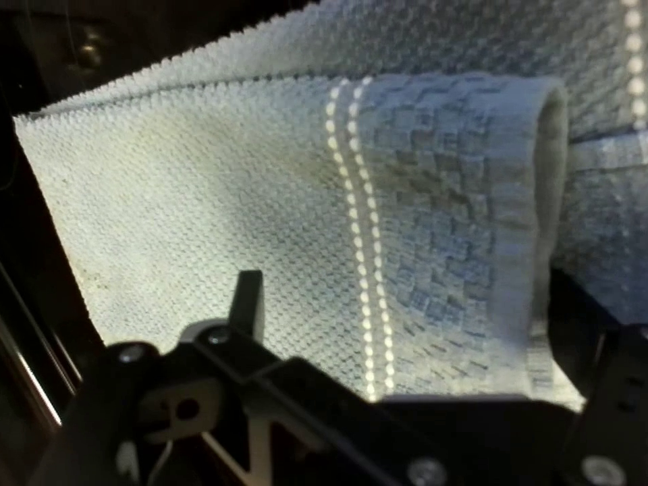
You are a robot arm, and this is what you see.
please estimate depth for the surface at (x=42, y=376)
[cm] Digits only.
46.7

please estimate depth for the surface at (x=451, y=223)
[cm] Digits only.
16.5

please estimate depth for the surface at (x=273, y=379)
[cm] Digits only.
9.4

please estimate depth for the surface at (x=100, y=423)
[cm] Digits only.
8.7

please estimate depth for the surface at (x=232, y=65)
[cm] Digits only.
20.8

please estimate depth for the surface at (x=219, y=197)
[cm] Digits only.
22.9

